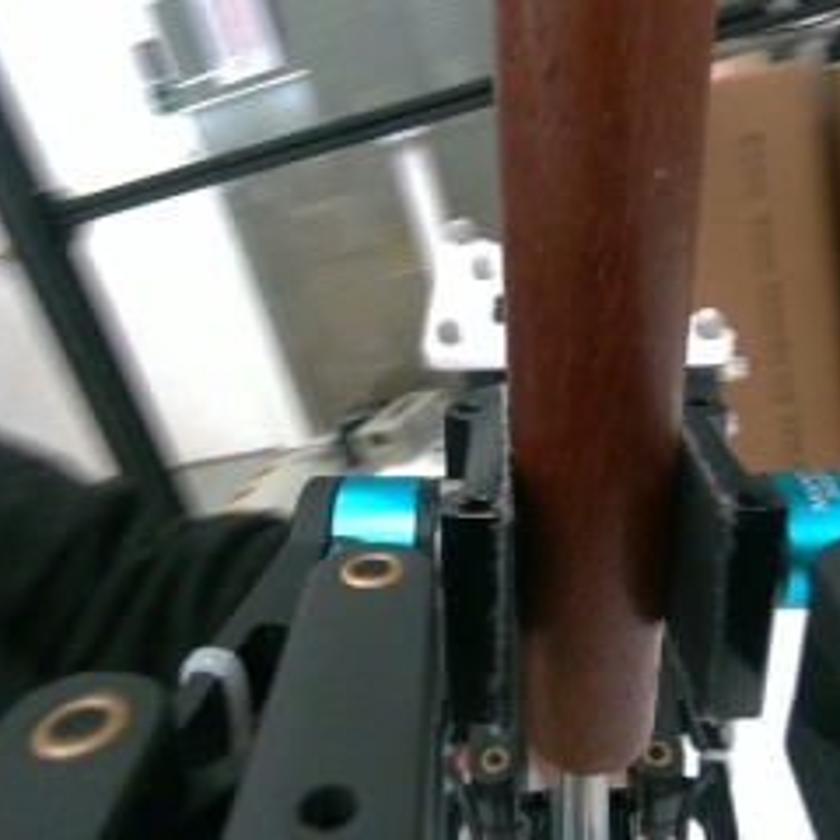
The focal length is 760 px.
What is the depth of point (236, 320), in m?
3.026
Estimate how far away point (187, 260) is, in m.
2.959
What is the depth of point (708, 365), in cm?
16.5
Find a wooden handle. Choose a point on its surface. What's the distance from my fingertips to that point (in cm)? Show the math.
Where the fingertips would meet: at (559, 463), depth ~ 11.2 cm
Wooden handle: at (600, 78), depth ~ 6.8 cm
Ahead = object depth - fingertip depth = 6.8 - 11.2 = -4.4 cm
Right of the fingertips ~ 0.0 cm
Down from the fingertips ~ -3.7 cm
Straight-line distance = sqrt(ahead**2 + right**2 + down**2) = sqrt((-4.4)**2 + 0.0**2 + (-3.7)**2) = 5.7 cm
